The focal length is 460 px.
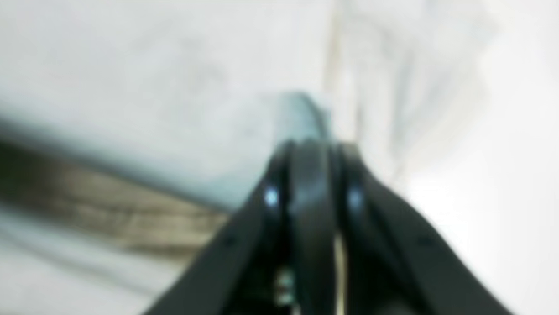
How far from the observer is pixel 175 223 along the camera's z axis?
17.5 cm

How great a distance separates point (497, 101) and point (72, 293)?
0.20 metres

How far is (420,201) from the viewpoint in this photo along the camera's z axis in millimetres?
208

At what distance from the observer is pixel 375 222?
90mm

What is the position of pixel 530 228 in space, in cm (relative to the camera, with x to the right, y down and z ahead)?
(13.0, 3.6, 22.3)

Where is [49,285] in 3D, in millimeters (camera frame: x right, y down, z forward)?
(-85, 48, 177)

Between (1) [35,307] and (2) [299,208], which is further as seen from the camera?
(1) [35,307]

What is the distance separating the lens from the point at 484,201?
0.22 metres

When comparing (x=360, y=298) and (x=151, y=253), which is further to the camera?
(x=151, y=253)

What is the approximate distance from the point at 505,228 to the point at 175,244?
159mm

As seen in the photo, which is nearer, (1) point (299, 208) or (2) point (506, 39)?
(1) point (299, 208)

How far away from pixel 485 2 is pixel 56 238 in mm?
205

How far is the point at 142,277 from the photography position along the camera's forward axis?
17.9 cm

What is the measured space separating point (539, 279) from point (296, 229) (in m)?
0.20

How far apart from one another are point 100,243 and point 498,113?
18.3 centimetres

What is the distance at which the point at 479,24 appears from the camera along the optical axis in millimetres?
210

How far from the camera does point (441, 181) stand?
0.21 m

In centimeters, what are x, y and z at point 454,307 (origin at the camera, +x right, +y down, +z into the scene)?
(2.6, 2.2, 6.4)

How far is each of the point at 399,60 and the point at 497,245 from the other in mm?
106

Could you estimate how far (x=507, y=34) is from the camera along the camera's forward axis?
21.4 cm

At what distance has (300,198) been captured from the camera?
9.2 centimetres
